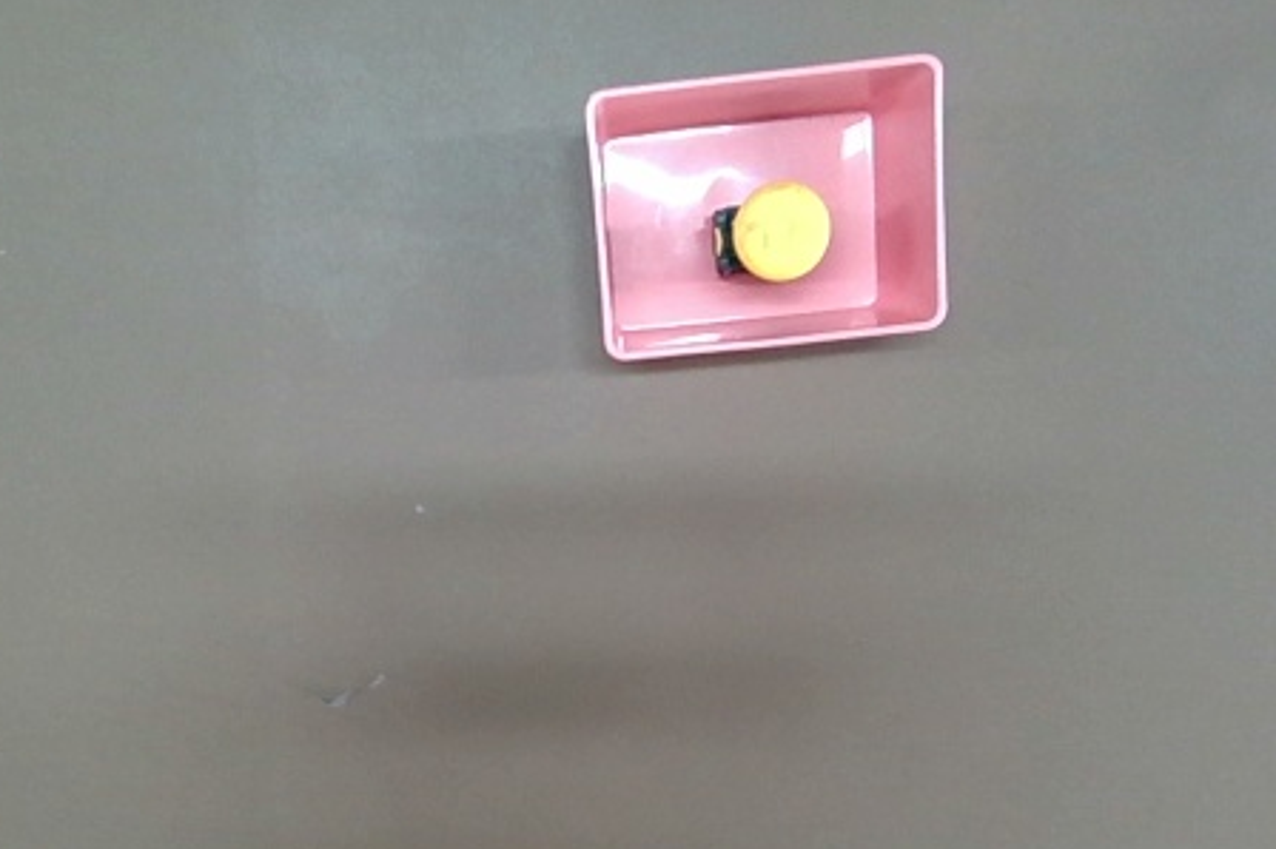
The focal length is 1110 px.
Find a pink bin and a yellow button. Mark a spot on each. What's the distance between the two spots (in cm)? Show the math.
Pink bin: pixel (850, 129), depth ≈ 51.0 cm
Yellow button: pixel (784, 226), depth ≈ 44.4 cm
Offset across the image ≈ 8.1 cm
Depth offset = 51.0 − 44.4 = 6.6 cm
Total distance = √(offset across the image² + depth offset²) = √(8.1² + 6.6²) = 10.4 cm
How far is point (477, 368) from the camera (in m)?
0.543
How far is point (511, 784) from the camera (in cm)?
59.3
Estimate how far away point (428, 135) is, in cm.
51.8
